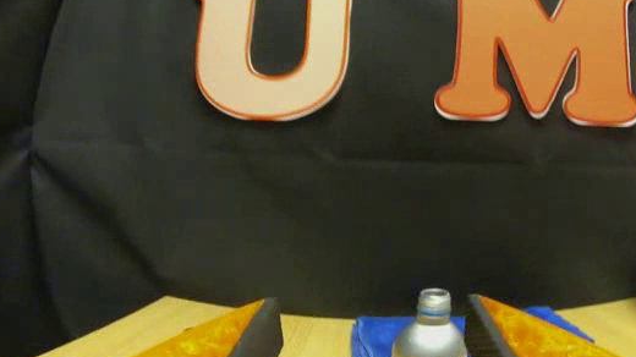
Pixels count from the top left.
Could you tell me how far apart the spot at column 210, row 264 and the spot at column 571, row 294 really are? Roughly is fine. roughly 24 in
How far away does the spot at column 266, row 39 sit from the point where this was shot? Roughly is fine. roughly 21 in
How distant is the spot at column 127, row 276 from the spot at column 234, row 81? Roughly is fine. roughly 17 in
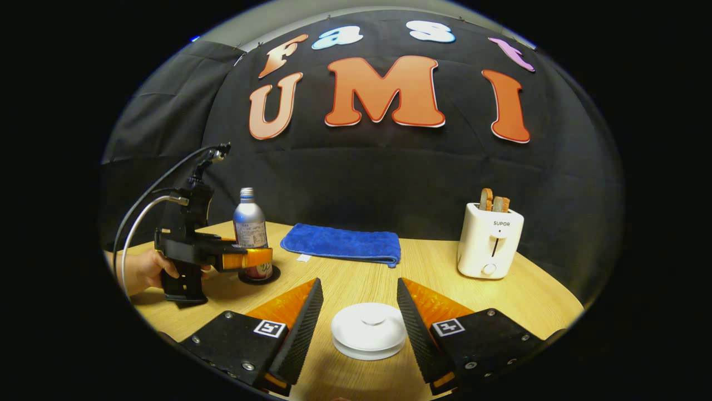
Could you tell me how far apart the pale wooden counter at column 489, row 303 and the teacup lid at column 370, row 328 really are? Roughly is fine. roughly 10 in
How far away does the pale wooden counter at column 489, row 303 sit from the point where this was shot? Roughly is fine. roughly 8 in
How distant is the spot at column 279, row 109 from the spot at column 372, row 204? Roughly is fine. roughly 21 in
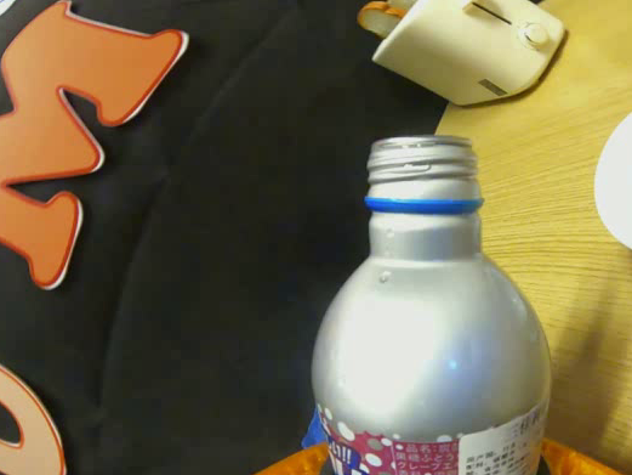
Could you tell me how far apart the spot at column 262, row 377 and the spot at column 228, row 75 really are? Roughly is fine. roughly 14 in
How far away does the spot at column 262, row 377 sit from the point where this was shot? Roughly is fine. roughly 15 in
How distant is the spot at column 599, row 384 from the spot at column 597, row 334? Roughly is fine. roughly 1 in
